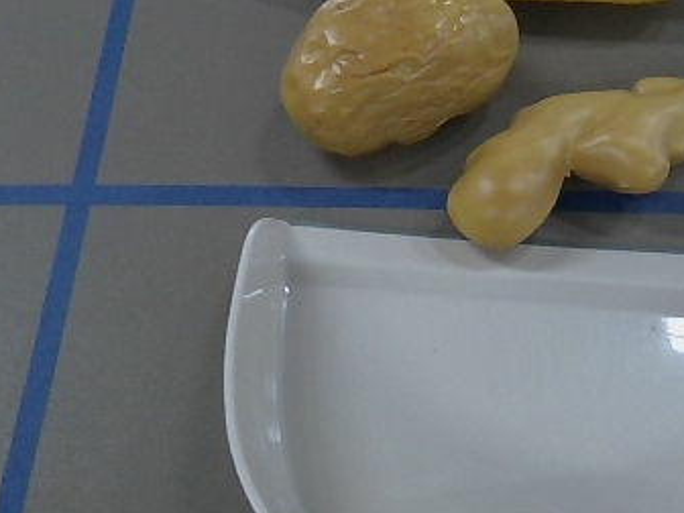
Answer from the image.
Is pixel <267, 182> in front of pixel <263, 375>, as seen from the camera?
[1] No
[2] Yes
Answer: [1]
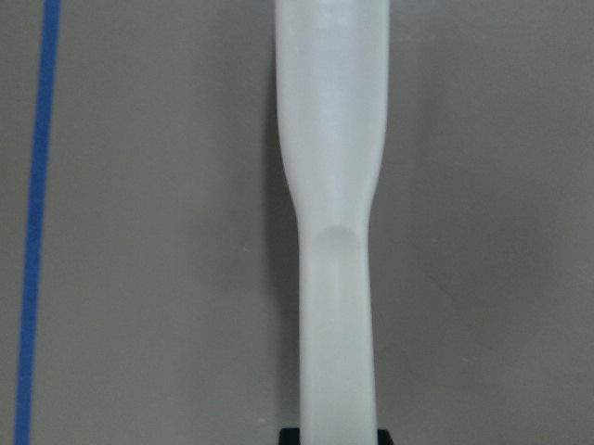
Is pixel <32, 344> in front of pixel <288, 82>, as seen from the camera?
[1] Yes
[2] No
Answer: [2]
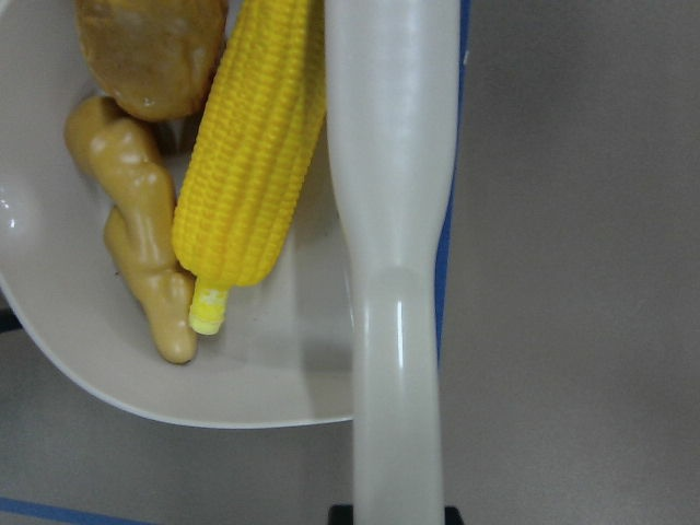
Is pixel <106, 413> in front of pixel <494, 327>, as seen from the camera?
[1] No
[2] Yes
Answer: [1]
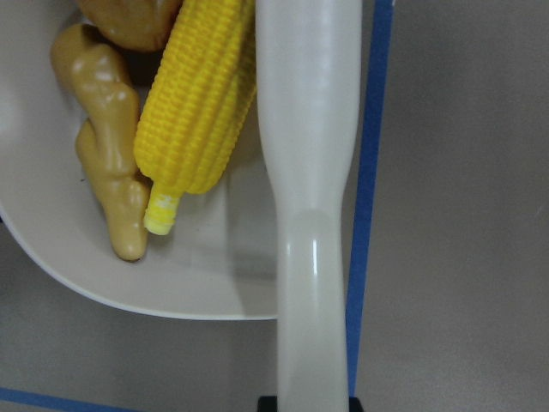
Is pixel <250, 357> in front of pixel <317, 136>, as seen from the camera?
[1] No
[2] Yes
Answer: [1]
